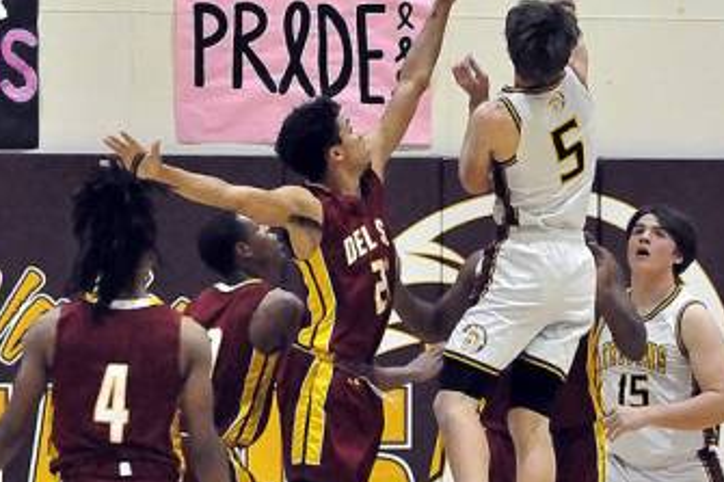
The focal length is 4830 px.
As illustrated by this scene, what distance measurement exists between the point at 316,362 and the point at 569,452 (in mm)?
1430

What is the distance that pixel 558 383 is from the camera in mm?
15275

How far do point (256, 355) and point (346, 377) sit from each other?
66cm

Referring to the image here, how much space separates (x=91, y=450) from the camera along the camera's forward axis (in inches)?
503

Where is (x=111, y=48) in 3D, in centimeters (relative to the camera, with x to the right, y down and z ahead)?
(-111, -85, 2138)

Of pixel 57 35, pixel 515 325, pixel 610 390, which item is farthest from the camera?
pixel 57 35

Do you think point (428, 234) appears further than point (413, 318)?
Yes

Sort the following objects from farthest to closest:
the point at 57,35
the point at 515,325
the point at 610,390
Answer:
1. the point at 57,35
2. the point at 610,390
3. the point at 515,325

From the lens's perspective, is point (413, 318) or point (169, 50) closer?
point (413, 318)

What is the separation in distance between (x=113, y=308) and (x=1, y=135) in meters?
8.28

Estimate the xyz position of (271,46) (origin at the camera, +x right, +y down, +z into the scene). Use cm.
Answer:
(-40, -86, 2146)

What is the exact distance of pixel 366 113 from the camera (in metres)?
21.5

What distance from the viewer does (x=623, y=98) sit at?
21981mm

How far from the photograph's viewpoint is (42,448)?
2105 centimetres

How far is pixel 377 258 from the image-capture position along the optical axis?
1529 centimetres

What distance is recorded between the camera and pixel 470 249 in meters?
21.6

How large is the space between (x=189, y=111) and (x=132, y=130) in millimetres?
263

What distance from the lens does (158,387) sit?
505 inches

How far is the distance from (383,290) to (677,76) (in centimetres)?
688

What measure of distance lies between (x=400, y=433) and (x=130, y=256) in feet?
28.3

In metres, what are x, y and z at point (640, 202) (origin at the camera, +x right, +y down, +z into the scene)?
(1.26, -0.18, 21.80)

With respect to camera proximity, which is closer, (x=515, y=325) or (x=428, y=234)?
(x=515, y=325)

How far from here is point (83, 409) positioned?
12.8 m
